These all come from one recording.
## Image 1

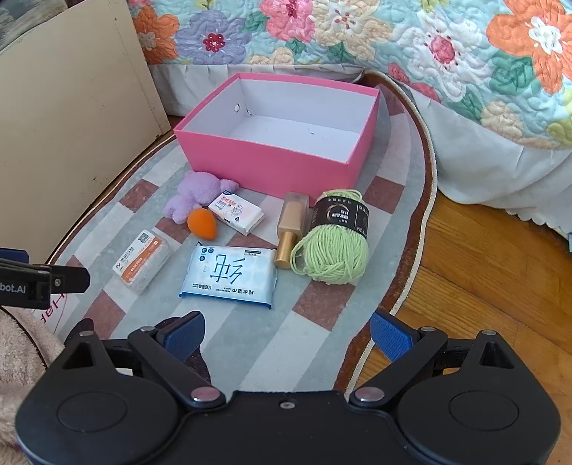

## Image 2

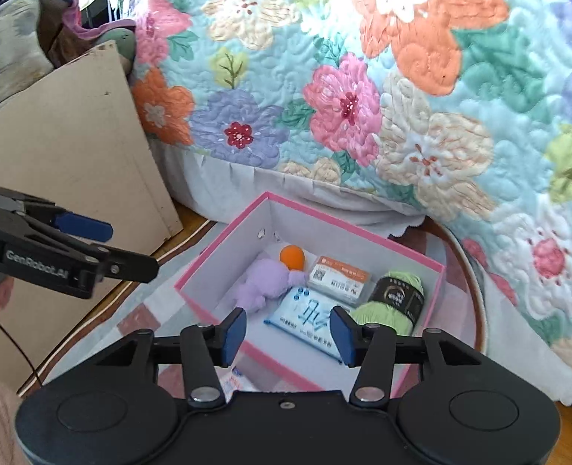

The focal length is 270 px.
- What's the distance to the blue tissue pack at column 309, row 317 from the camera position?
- 14.8 in
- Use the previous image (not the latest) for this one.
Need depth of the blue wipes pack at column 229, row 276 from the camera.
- 13.7 in
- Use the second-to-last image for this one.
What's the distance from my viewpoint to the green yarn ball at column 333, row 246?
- 11.9 in
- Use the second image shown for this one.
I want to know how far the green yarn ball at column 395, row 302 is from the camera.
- 12.5 in
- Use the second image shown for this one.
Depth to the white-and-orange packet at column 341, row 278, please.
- 15.6 in
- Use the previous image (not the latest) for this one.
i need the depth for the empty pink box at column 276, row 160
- 14.3 in
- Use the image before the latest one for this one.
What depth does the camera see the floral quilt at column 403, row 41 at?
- 11.9 in
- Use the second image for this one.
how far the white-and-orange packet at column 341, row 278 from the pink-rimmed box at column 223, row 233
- 7.1 in
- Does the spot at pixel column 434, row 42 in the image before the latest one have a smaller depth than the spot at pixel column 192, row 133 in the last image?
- yes
